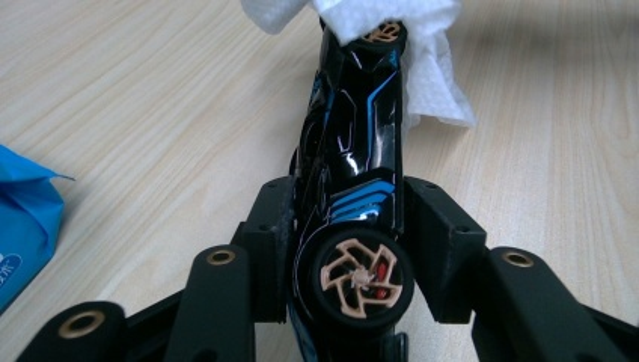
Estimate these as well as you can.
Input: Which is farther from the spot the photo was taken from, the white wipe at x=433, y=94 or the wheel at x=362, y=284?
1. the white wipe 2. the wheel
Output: 1
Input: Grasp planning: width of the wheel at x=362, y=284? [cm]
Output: 2.2 cm
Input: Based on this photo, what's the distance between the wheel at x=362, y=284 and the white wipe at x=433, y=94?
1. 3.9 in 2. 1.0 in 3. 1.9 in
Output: 1
